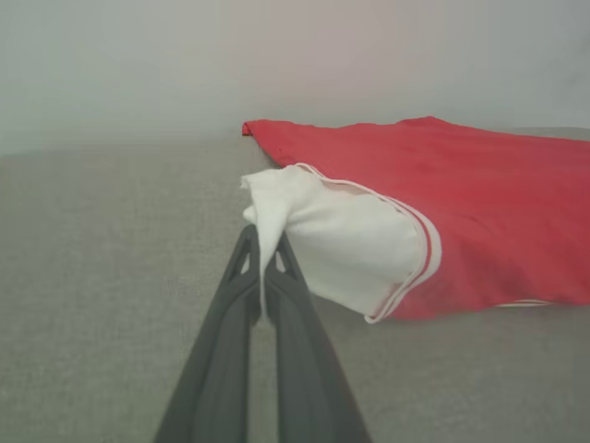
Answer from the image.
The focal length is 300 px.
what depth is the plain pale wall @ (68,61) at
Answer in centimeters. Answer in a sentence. The plain pale wall @ (68,61) appears at a camera distance of 44 centimeters.
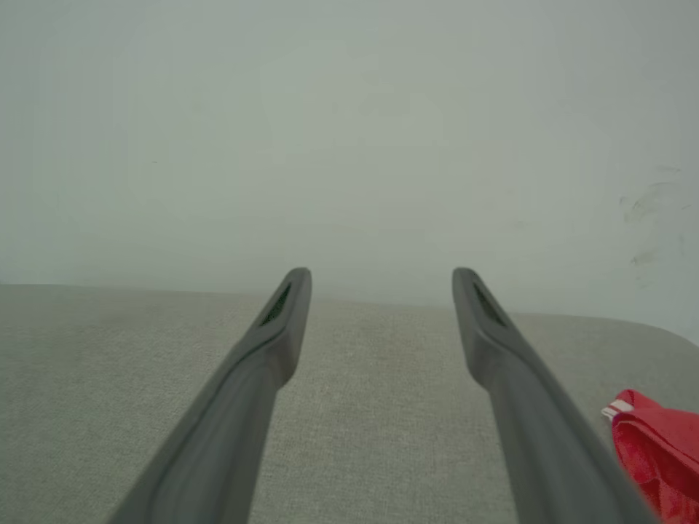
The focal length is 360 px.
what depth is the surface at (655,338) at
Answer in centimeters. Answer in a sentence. The surface at (655,338) appears at a camera distance of 40 centimeters.
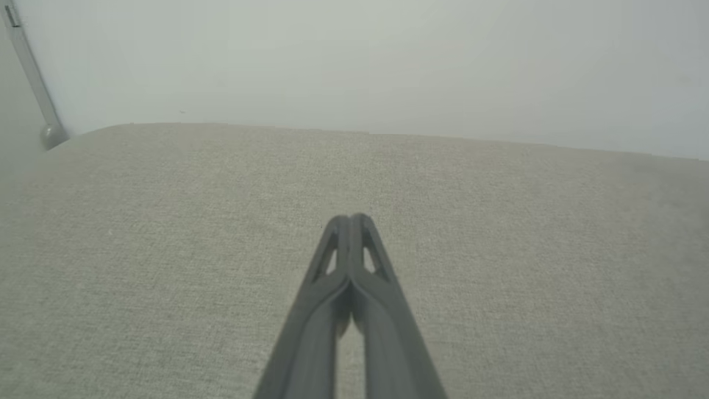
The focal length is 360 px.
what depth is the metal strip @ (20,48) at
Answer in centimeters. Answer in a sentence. The metal strip @ (20,48) appears at a camera distance of 68 centimeters.
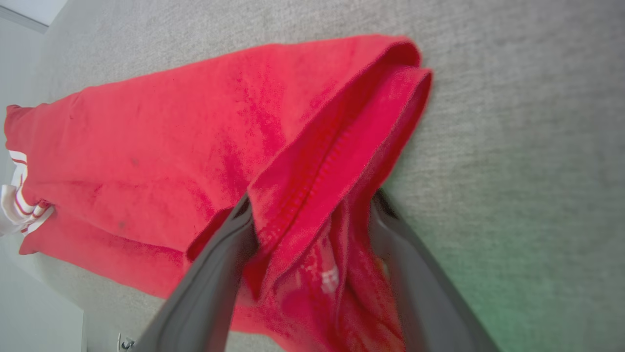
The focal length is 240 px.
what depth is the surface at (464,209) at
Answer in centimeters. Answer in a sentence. The surface at (464,209) appears at a camera distance of 8 centimeters.
